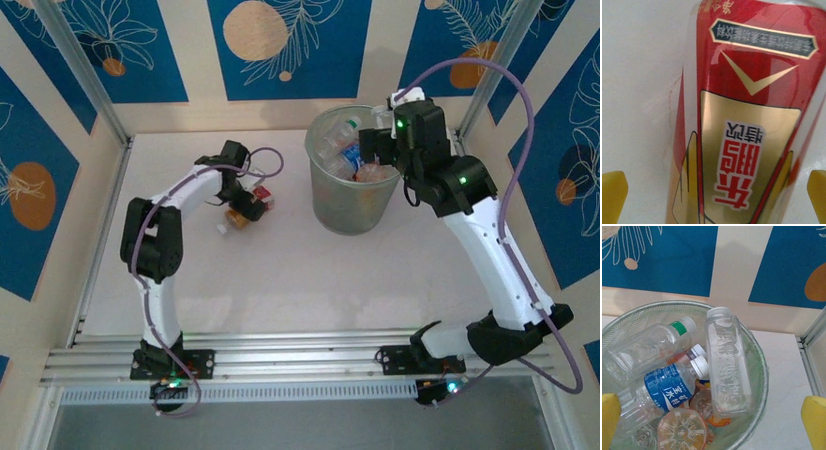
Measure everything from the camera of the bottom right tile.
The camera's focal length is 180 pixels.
Relative to the camera, the blue-label bottle at pixel (665, 389) sits at a depth of 24.0 centimetres.
Seen from the camera, the green cap at pixel (679, 328) lies at a depth of 31.8 centimetres.
Measured from the camera, the bin at pixel (602, 347) is 27.5 centimetres away.
The distance of the blue-label bottle at pixel (665, 389) from the bin at pixel (602, 347) is about 12.5 centimetres.
Of the pair the spot at pixel (652, 267) and the spot at pixel (730, 372), the one farther out is the spot at pixel (652, 267).
